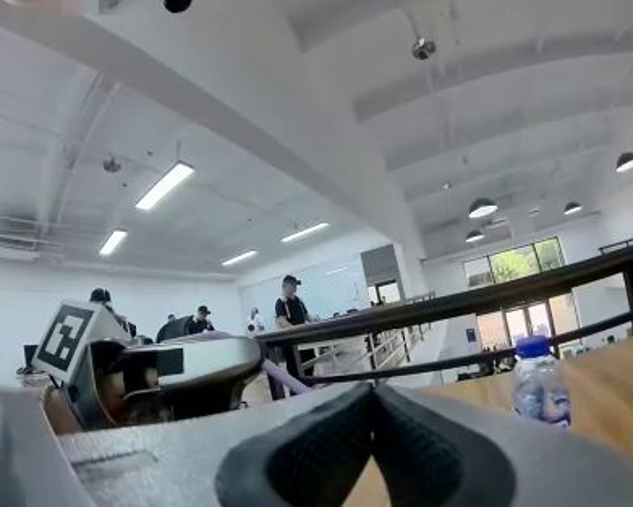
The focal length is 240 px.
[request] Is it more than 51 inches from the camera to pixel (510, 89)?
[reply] yes
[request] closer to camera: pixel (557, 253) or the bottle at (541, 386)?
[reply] Pretty sure it's the bottle at (541, 386).
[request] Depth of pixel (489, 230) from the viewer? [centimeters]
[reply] About 550.1 centimeters from the camera.
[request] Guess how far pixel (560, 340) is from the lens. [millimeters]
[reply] About 532 millimeters.
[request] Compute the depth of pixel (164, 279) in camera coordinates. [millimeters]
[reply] Maybe 5898 millimeters.
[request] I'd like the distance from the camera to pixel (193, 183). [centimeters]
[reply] About 410.0 centimeters.
